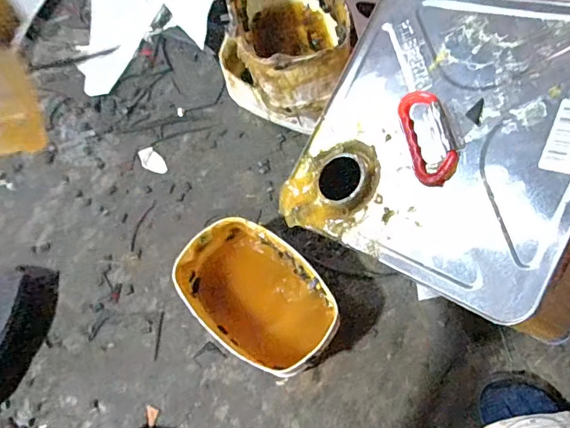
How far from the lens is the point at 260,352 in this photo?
575 millimetres

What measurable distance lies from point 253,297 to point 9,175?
1.329 ft

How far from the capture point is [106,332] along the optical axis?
636 mm

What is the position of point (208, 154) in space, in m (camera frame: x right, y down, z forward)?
(-0.108, -0.087, 0.705)

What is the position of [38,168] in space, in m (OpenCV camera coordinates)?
(-0.347, -0.066, 0.728)

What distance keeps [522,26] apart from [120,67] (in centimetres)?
60.8

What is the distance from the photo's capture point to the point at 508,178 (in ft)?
1.02

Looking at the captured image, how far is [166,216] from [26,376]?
0.26 metres

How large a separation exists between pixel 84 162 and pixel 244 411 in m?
0.42

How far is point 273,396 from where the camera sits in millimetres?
579

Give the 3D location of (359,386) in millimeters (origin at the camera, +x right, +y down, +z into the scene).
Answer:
(94, 213, 569)

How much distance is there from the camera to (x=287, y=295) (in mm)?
585

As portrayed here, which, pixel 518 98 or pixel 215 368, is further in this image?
pixel 215 368

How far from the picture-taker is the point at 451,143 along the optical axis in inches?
13.49

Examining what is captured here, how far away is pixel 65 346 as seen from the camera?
0.64 m

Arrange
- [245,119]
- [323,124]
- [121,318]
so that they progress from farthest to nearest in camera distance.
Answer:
[245,119]
[121,318]
[323,124]

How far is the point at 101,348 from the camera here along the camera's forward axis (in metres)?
0.63

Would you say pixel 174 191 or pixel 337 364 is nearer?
pixel 337 364

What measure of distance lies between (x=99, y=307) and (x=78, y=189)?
0.572 feet

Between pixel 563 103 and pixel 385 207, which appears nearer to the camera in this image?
pixel 563 103

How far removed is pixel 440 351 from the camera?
0.56 m

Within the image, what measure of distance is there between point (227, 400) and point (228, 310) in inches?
4.24

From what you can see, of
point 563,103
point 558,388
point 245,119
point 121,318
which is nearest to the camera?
point 563,103
